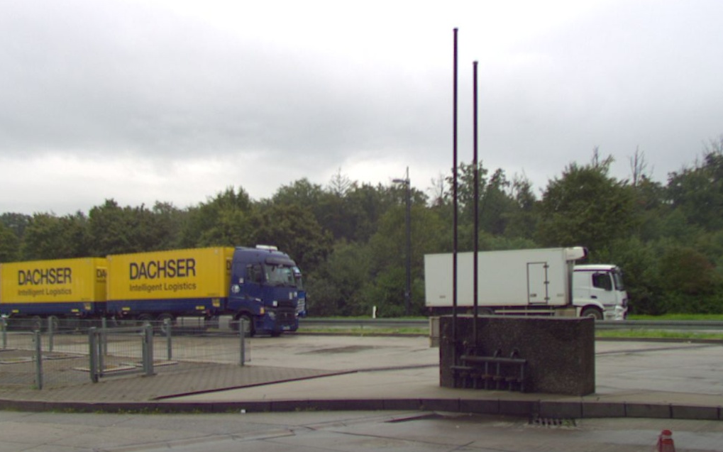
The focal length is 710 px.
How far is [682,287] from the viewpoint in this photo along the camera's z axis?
42684 millimetres

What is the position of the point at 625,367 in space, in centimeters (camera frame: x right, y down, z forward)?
(575, 304, 1586)

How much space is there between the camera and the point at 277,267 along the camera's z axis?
30.9 m

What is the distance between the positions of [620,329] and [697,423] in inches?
841

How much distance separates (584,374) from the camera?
9682mm

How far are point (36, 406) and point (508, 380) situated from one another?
670 centimetres

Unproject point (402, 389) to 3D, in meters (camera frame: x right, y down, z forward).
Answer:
(0.61, 2.41, 10.68)

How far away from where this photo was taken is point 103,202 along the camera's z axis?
64.3 meters

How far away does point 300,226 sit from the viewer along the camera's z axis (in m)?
54.1

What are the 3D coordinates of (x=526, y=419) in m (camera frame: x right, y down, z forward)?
(2.13, 2.42, 9.17)

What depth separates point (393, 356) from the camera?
19.5m

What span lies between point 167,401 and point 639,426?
599 centimetres

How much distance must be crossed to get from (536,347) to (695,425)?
231cm

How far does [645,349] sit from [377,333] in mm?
12388

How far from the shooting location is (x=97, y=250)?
5846 centimetres

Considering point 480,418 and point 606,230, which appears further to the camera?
point 606,230

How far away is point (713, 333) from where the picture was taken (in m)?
26.4

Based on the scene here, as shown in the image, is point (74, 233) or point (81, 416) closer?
point (81, 416)

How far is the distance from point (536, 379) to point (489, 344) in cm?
81

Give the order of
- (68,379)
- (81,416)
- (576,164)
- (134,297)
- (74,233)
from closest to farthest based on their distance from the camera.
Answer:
(81,416), (68,379), (134,297), (576,164), (74,233)

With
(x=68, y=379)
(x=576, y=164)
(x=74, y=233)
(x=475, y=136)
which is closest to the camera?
(x=475, y=136)

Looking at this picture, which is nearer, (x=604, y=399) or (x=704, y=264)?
(x=604, y=399)

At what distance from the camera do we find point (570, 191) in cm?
4580
